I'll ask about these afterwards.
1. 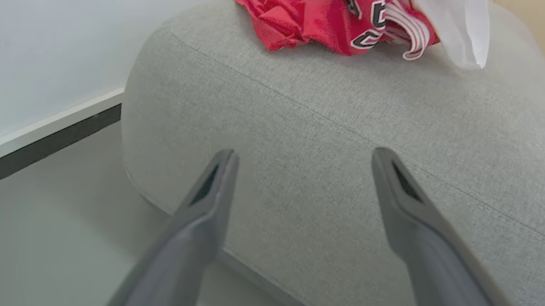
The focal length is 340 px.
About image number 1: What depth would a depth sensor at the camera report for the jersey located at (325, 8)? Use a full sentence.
Measured from the camera, the jersey located at (325, 8) is 30.9 cm away.
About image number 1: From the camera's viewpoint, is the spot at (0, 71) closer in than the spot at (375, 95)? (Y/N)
N.
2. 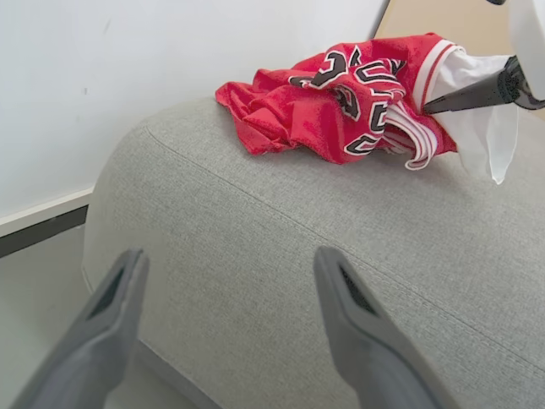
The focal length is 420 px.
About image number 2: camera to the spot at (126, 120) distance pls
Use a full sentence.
From the look of it, the spot at (126, 120) is 70.3 cm from the camera.
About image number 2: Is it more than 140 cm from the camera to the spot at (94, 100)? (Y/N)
N.
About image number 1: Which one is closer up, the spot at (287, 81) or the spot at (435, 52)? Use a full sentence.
Between the spot at (287, 81) and the spot at (435, 52), the one closer to the camera is the spot at (287, 81).
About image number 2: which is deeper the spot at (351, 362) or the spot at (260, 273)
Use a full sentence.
Of the spot at (351, 362) and the spot at (260, 273), the camera is farther from the spot at (260, 273).
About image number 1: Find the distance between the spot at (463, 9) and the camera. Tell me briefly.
The depth at the spot at (463, 9) is 30.5 cm.
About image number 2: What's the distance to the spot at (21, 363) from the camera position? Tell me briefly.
The depth at the spot at (21, 363) is 46.6 cm.
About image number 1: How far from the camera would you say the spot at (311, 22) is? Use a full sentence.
The spot at (311, 22) lies at roughly 30.7 cm from the camera.
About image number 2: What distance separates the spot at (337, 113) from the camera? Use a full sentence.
The estimated depth of the spot at (337, 113) from the camera is 37.8 cm.
